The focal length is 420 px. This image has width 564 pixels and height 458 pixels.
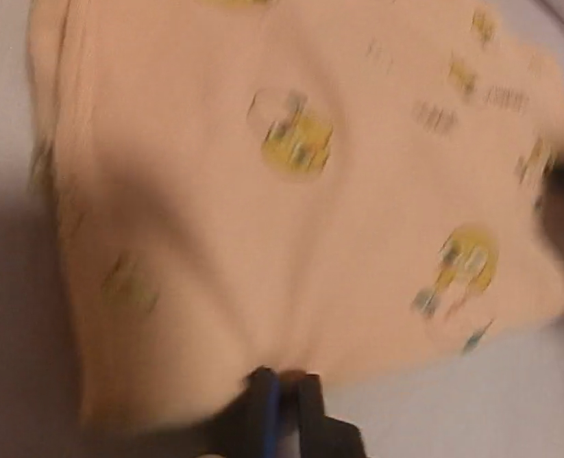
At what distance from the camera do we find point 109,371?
7.8 cm

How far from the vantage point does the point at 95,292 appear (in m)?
0.080

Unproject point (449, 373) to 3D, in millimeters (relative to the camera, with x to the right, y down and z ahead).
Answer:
(58, 49, 130)

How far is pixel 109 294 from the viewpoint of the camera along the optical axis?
0.267 ft

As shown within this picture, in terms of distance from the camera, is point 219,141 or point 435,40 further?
point 435,40

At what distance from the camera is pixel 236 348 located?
0.302 feet

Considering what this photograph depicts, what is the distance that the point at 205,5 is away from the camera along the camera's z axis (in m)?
0.117

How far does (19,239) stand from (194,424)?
5.7cm

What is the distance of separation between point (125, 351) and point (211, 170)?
47 millimetres

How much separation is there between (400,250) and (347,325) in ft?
0.103

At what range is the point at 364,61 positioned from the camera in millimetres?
145

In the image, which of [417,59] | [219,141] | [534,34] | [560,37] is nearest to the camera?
[219,141]

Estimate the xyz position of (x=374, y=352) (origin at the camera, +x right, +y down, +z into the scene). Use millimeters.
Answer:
(26, 35, 114)

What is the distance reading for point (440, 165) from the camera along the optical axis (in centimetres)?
14.6

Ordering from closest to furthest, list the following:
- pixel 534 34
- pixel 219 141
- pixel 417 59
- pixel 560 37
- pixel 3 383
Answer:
1. pixel 3 383
2. pixel 219 141
3. pixel 417 59
4. pixel 534 34
5. pixel 560 37

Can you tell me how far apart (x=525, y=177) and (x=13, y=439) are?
219 mm

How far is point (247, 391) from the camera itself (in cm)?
9.0

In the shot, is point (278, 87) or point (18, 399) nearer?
point (18, 399)

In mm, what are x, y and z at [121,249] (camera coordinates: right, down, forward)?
(-34, 4, 85)

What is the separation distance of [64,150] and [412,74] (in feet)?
0.436

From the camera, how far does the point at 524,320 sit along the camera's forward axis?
0.518 ft

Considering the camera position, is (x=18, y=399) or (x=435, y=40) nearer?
(x=18, y=399)

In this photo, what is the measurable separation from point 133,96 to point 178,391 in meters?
0.071
